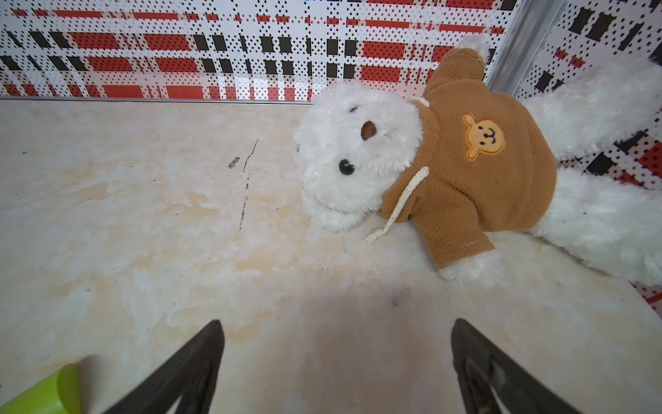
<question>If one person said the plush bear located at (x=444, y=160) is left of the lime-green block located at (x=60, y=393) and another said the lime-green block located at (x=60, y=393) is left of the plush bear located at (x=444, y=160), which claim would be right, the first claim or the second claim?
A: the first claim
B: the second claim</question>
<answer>B</answer>
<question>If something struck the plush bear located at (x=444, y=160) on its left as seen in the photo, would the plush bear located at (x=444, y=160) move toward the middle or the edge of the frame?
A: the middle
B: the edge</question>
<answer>B</answer>
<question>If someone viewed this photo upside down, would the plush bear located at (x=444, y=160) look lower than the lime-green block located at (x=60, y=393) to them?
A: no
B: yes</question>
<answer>B</answer>
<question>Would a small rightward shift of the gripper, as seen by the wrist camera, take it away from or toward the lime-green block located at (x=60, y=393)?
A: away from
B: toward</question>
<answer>A</answer>
